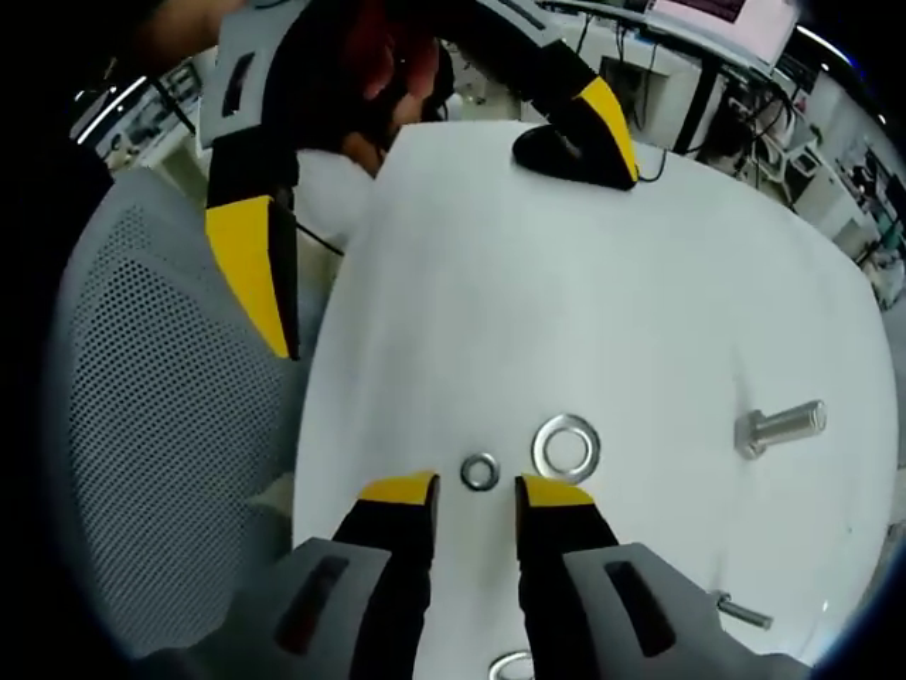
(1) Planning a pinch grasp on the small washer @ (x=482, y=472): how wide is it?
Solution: Roughly 1.9 centimetres.
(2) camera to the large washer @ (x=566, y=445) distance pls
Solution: Depth: 13.9 centimetres.
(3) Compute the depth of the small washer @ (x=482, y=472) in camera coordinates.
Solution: The depth is 13.7 centimetres.
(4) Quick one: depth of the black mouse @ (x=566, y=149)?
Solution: About 19.4 centimetres.
